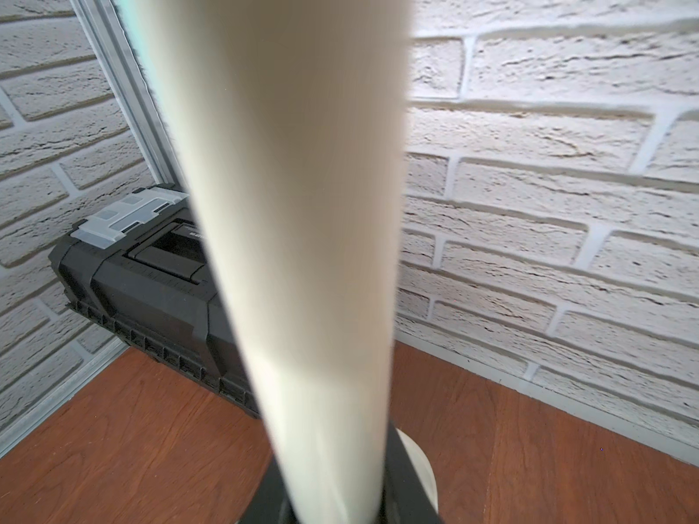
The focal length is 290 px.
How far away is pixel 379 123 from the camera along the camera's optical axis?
3.4 cm

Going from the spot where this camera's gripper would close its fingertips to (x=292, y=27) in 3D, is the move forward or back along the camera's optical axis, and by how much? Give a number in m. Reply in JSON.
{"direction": "back", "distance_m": 0.069}

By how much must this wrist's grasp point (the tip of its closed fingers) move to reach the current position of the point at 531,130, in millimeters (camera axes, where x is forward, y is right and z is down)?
(146, 149, -149)

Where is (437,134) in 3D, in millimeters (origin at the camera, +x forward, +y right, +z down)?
(279, 83, -113)

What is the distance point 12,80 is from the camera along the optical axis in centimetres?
34.2

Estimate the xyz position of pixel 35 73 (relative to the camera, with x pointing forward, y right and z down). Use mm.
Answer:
(358, -399, -223)

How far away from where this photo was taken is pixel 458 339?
423mm

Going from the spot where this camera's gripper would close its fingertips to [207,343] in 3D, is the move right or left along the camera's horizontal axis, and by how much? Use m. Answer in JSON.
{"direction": "left", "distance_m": 0.127}

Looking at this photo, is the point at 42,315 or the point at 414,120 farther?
the point at 42,315

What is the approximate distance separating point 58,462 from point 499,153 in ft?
1.917

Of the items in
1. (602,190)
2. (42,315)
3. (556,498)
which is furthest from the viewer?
(42,315)

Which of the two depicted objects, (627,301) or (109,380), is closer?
(627,301)

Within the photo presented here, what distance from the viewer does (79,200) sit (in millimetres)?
432

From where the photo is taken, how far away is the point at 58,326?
1.442 feet

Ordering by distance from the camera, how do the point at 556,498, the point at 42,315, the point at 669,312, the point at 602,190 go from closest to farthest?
the point at 602,190
the point at 669,312
the point at 556,498
the point at 42,315

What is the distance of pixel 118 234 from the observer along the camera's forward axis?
36.7cm

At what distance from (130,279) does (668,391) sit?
0.578m

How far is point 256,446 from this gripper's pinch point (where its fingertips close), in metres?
0.314

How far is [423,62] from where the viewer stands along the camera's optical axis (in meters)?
0.249

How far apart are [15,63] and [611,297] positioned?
709 mm

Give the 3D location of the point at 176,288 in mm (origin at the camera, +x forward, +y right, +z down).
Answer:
(286, -171, 24)

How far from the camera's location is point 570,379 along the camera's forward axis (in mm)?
370

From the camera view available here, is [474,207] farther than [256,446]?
No

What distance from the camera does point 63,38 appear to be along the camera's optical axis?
1.218ft

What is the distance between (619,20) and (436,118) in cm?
12.5

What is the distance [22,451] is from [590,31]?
692mm

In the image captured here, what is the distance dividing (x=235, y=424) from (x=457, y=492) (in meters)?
0.263
